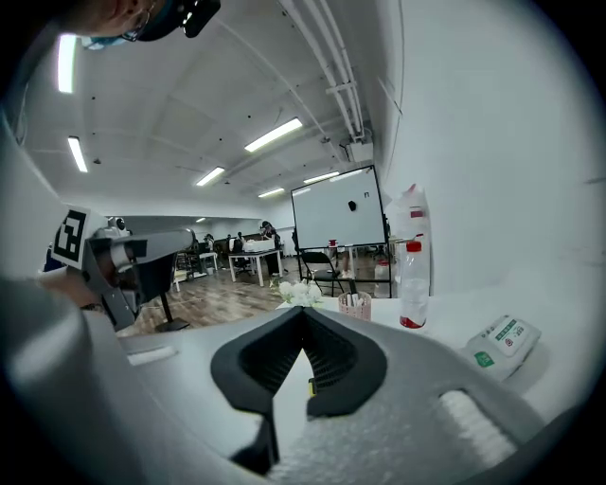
- How far is the surface at (277, 107) from where the picture was taken?
- About 7.0 ft.
- How far is the surface at (220, 137) from where the picture was taken?
- About 8.7 ft.
- How far is the surface at (336, 292) from where the picture was taken?
- About 7.3 ft.
- How far is the surface at (240, 304) from where the picture was taken?
- About 7.2 ft.
- How far is the surface at (174, 208) from where the picture was taken?
- About 12.0 ft.
- How far is the surface at (226, 304) from where the picture was taken?
- About 7.2 ft.
